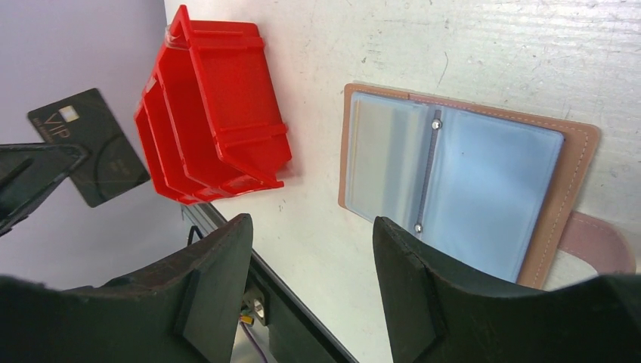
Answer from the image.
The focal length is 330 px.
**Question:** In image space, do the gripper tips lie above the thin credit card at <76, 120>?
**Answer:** no

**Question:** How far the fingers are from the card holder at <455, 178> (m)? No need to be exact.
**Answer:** 0.10 m

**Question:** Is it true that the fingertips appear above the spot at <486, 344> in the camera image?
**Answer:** yes

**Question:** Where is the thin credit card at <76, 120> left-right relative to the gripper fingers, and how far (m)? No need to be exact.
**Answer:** 0.19 m left

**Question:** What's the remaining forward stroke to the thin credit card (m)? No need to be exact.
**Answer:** 0.13 m

